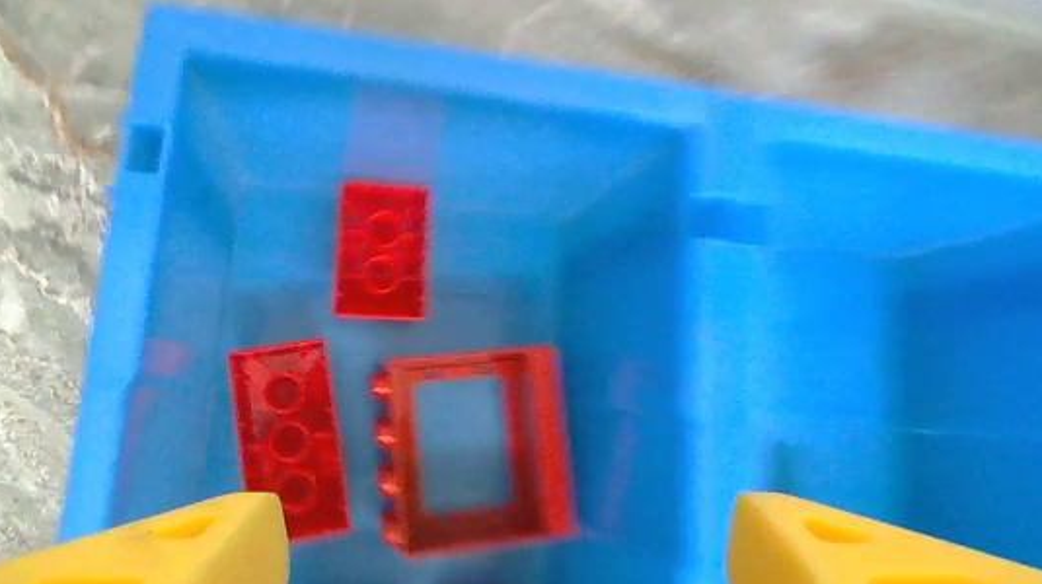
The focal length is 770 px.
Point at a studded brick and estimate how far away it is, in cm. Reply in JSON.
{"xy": [378, 248], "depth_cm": 26.8}
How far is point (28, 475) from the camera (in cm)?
25.4
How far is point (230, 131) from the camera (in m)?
0.227
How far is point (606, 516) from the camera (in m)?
0.234
